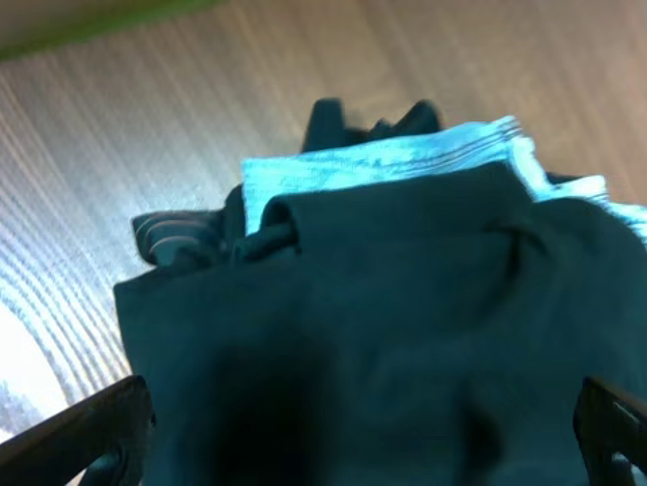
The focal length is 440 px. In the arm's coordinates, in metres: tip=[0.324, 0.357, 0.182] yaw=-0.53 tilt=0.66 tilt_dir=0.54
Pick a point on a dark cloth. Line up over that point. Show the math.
Dark cloth: pixel (302, 359)
Where the gripper would land: (274, 340)
Gap right in the picture ≈ 0.014 m
Gap up in the picture ≈ -0.009 m
Picture right, in the arm's axes = (cos(yaw), sin(yaw)) = (cos(-0.53), sin(-0.53)) = (0.863, -0.506)
Picture up, in the arm's axes = (-sin(yaw), cos(yaw)) = (0.506, 0.863)
Move = gap right × picture right + gap up × picture up = 0.014 × (0.863, -0.506) + (-0.009) × (0.506, 0.863) = (0.008, -0.015) m
New position = tip + move = (0.324, 0.357) + (0.008, -0.015) = (0.332, 0.342) m
Length of the move = √(0.008² + (-0.015)²) = 0.017 m
Lined up already (within 0.02 m)? 0.017 < 0.02, so yes
